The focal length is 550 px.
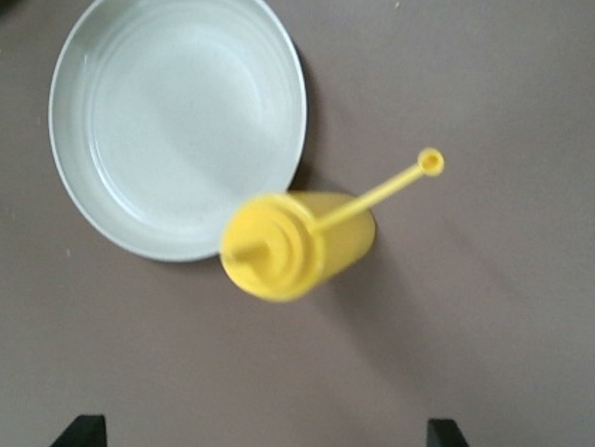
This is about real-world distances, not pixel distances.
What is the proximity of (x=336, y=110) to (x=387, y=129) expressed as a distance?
36 millimetres

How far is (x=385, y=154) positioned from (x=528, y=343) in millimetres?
150

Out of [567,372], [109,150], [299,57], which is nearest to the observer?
[567,372]

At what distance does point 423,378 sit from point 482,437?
0.053 metres

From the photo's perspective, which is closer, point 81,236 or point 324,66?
point 324,66

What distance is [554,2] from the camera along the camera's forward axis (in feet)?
1.053

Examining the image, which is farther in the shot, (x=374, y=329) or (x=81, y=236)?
(x=81, y=236)

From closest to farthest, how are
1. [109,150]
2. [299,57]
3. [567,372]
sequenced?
1. [567,372]
2. [299,57]
3. [109,150]

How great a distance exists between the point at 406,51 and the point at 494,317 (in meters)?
0.178

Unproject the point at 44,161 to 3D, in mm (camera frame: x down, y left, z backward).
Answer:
(-49, 201, -436)

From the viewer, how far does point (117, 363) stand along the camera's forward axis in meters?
0.428

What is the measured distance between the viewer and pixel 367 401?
1.211 feet

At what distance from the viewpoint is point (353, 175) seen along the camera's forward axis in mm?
363

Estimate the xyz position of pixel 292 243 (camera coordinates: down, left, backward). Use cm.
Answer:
(0.8, 0.2, -22.2)

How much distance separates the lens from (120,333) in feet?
1.395

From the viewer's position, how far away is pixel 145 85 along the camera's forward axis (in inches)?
15.64

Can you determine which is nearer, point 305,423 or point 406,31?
point 406,31

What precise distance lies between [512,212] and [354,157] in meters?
0.106

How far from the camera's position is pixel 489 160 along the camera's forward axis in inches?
13.27

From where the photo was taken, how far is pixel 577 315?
328mm

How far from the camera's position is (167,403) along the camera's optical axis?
0.417 m

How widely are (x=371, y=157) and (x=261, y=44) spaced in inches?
4.14

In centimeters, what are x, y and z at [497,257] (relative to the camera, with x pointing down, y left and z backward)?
(2.1, -12.5, -33.9)
